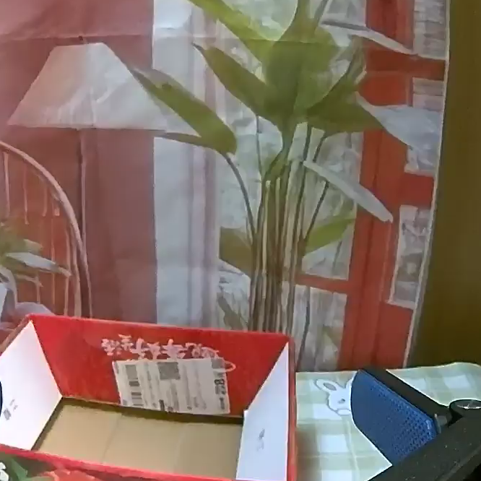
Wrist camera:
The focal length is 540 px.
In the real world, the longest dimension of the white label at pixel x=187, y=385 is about 13.2 centimetres.
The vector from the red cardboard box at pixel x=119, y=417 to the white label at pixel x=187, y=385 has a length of 9.9 centimetres.
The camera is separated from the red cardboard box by 64.0 centimetres.
